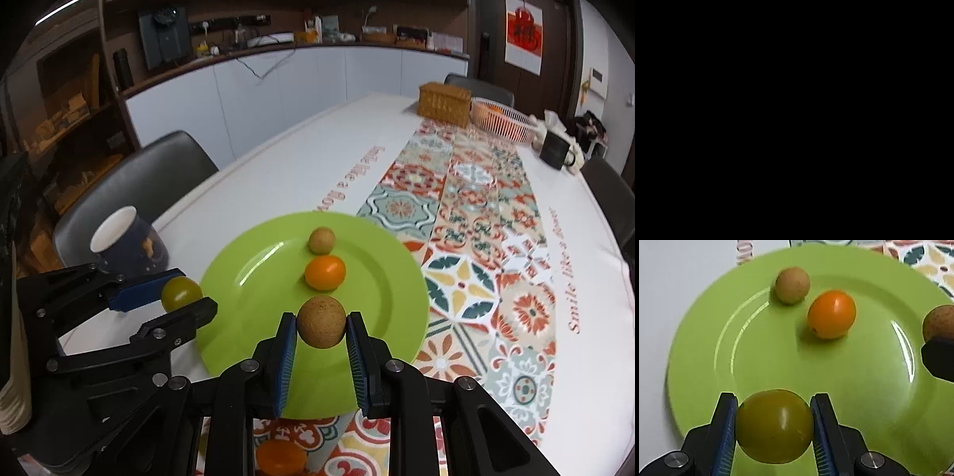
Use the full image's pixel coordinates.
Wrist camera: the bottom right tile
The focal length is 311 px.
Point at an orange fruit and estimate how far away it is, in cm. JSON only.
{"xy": [831, 314], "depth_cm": 20.8}
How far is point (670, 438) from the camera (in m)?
0.193
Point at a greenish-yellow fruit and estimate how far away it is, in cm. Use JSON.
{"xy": [775, 428], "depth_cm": 10.2}
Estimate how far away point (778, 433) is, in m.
0.102
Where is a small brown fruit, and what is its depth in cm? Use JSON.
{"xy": [793, 285], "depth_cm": 23.3}
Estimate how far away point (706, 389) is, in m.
0.198
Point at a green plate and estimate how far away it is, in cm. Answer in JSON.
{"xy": [757, 364], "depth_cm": 21.8}
